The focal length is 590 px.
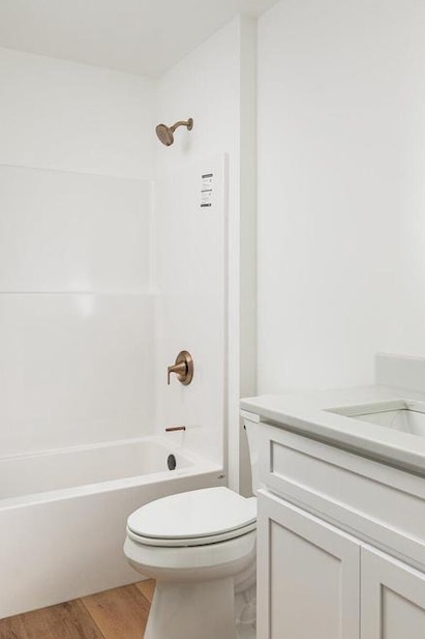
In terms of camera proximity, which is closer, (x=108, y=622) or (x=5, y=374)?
(x=108, y=622)

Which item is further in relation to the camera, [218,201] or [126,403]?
[126,403]

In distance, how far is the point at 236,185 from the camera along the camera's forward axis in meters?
2.67

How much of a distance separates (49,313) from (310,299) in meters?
1.44

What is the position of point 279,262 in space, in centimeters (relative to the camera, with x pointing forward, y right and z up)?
(253, 29, 25)

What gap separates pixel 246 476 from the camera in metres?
2.70

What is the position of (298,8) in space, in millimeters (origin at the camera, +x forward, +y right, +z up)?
(2366, 355, 1283)

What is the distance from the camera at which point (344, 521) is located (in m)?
1.37

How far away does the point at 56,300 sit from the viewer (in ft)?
10.2

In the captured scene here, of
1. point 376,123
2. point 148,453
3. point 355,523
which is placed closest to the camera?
point 355,523

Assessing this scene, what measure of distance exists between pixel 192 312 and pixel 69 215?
2.81 ft

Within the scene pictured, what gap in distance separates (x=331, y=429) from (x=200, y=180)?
1.85m

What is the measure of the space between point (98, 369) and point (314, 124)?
5.69 feet

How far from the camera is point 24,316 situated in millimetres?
3009

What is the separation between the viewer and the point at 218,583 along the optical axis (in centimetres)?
204

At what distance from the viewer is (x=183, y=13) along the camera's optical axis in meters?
2.59

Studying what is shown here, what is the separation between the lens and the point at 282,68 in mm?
2471

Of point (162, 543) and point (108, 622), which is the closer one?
point (162, 543)

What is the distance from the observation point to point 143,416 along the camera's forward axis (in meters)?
3.36

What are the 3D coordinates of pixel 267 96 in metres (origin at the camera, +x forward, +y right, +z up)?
(2.58, 0.24, 1.00)

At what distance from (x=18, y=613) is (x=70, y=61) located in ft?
8.66

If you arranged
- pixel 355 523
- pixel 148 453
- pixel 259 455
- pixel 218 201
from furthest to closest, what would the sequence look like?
pixel 148 453 → pixel 218 201 → pixel 259 455 → pixel 355 523

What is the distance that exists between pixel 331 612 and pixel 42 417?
202cm
